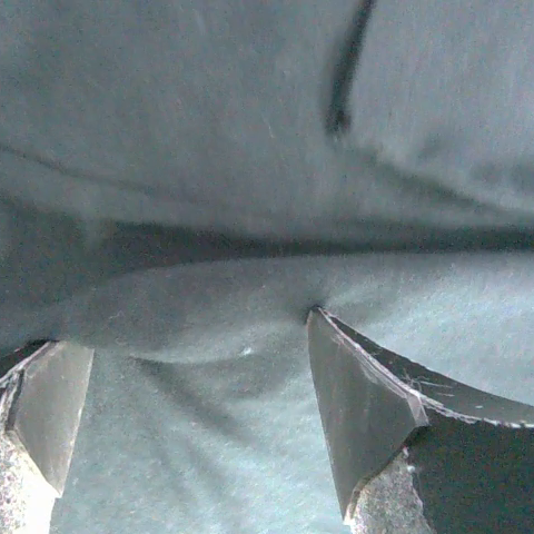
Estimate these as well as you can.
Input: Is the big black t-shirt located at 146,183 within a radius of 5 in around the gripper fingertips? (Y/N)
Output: Y
